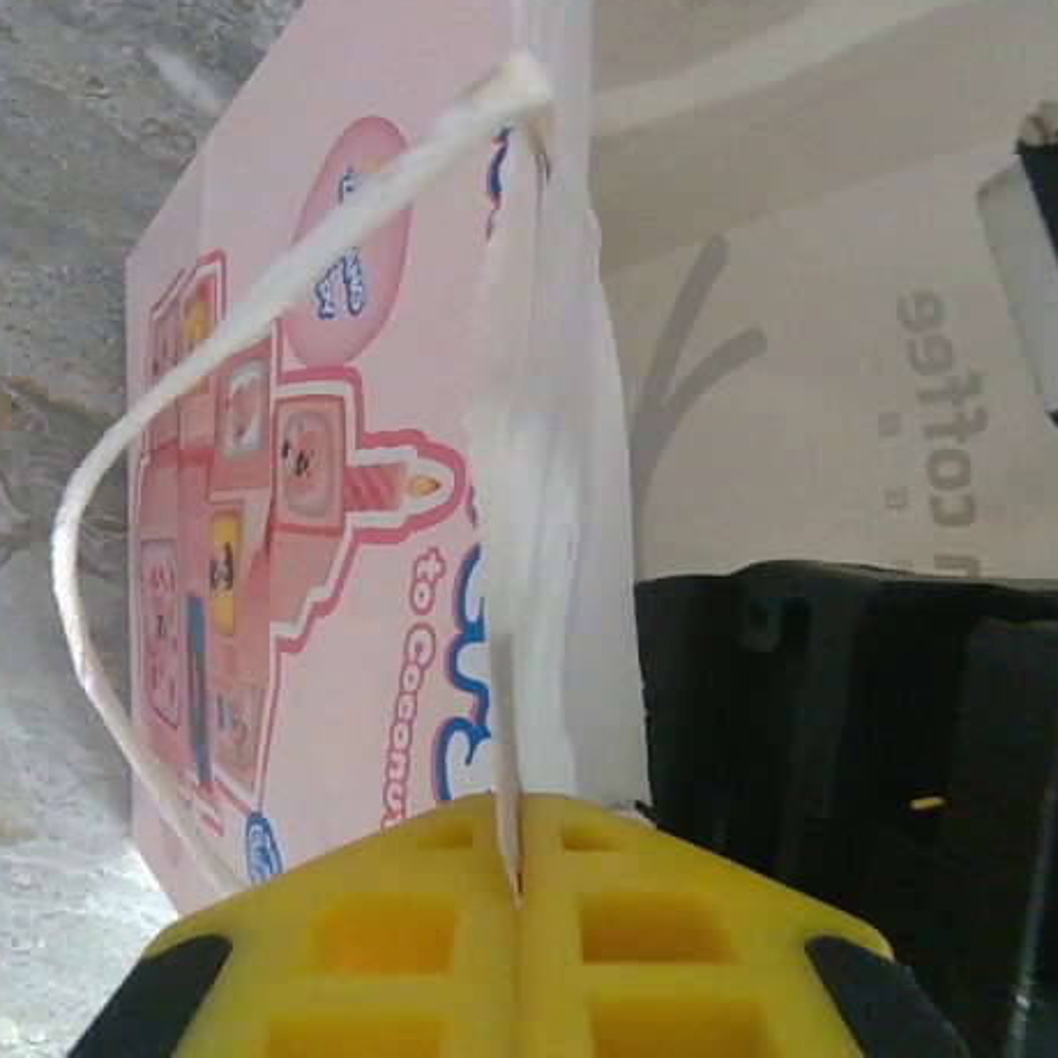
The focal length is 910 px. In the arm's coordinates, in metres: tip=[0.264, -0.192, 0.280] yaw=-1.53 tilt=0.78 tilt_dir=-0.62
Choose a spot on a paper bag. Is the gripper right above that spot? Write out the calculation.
Paper bag: at (356, 531)
Going straight down, the gripper lands at: (397, 802)
Gap right in the image ~ 0.001 m
Gap up in the image ~ 0.038 m
Image right, in the arm's axes = (cos(yaw), sin(yaw)) = (cos(-1.53), sin(-1.53)) = (0.041, -0.999)
Image up, in the arm's axes = (-sin(yaw), cos(yaw)) = (0.999, 0.041)
Move = gap right * image right + gap up * image up = 0.001 * (0.041, -0.999) + 0.038 * (0.999, 0.041) = (0.038, 0.001) m
Target = tip + move = (0.264, -0.192) + (0.038, 0.001) = (0.302, -0.191) m
Distance to move = sqrt(0.038**2 + 0.001**2) = 0.038 m
Lined up (within 0.02 m)? 0.038 >= 0.02, so no
